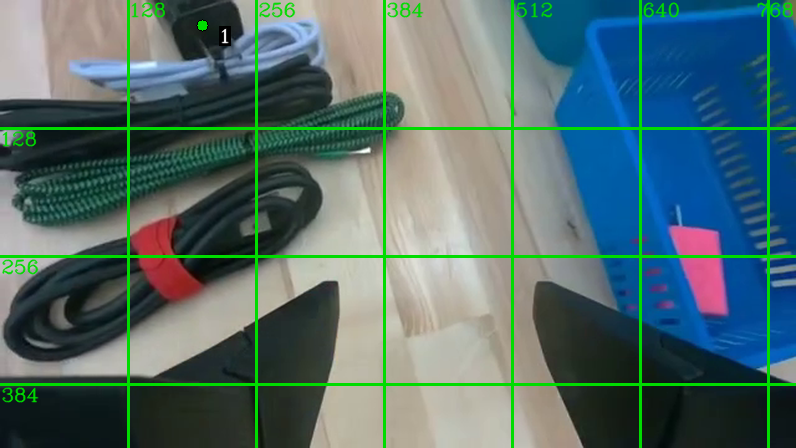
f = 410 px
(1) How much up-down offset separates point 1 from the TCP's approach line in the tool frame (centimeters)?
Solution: 7.7 up
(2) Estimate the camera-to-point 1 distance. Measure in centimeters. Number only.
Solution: 18.2
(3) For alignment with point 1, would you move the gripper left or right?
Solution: left
